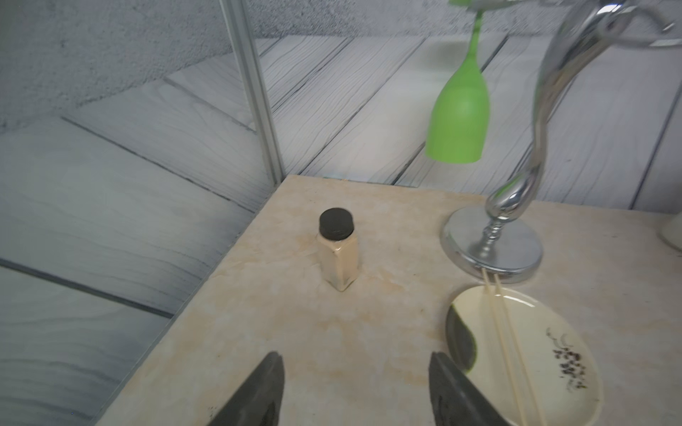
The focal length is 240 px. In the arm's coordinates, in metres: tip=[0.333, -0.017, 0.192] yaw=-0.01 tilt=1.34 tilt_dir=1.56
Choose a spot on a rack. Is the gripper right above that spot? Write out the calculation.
Rack: at (552, 93)
Where the gripper would land: below the image
Gap right in the image ≈ 0.203 m
Gap up in the image ≈ 0.222 m
Image right, in the arm's axes = (cos(yaw), sin(yaw)) = (cos(-0.01), sin(-0.01)) = (1.000, -0.010)
Image up, in the arm's axes = (-sin(yaw), cos(yaw)) = (0.010, 1.000)
Move = gap right × image right + gap up × image up = 0.203 × (1.000, -0.010) + 0.222 × (0.010, 1.000) = (0.205, 0.220) m
Target = tip + move = (0.333, -0.017) + (0.205, 0.220) = (0.538, 0.203) m
Length of the move = √(0.205² + 0.220²) = 0.301 m
Lined up (within 0.02 m)? 0.301 ≥ 0.02, so no
